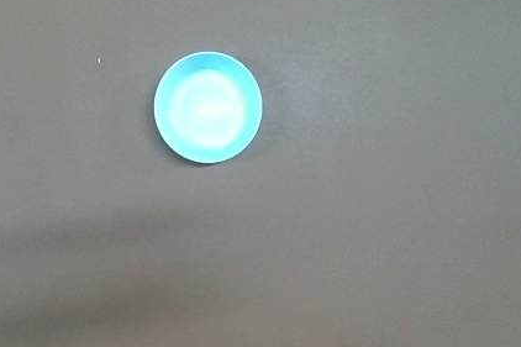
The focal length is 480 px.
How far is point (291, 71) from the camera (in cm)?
56.0
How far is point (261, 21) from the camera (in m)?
0.550
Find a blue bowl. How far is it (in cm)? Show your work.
Location: (208, 99)
Endpoints: (208, 52), (208, 162)
Size in the image = 162 - 52 = 110 px
True size: about 12.1 cm
Depth = focal length * true size / size in the image = 480 * 12.1 / 110 = 52.8 cm
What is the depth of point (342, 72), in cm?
56.2
